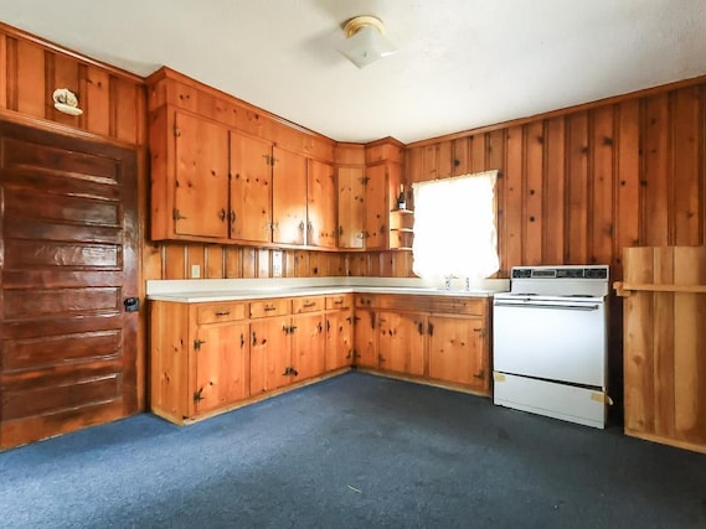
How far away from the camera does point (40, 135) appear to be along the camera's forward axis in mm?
2570

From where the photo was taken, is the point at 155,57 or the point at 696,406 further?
the point at 155,57

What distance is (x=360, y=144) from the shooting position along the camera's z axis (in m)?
4.46

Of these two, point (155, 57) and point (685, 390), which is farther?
point (155, 57)

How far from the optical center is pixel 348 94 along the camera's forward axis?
3.20 metres

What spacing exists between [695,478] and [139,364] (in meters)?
3.64

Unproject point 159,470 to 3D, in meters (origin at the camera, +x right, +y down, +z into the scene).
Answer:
(-1.06, 1.13, 2.13)

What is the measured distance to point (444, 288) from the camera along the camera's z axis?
157 inches

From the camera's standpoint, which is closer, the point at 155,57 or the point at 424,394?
the point at 155,57

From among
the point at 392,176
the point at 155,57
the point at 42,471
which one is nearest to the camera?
the point at 42,471

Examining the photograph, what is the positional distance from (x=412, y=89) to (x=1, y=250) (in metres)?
3.01

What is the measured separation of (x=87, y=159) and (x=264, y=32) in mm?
1544

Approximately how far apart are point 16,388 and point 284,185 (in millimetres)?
2531

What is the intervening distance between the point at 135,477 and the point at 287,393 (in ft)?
4.95

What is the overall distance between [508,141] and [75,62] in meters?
3.59

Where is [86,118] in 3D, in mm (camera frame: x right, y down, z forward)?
(-1884, -1038, 2784)

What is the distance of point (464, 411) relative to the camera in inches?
116

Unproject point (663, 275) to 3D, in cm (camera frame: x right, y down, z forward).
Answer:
(201, 7, 236)

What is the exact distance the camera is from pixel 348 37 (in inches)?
92.5

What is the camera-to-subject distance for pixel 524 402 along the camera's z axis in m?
2.94

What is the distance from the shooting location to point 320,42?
246 centimetres

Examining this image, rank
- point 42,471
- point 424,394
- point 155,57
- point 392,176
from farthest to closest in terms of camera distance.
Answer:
point 392,176 > point 424,394 > point 155,57 > point 42,471

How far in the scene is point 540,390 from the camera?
2852 mm
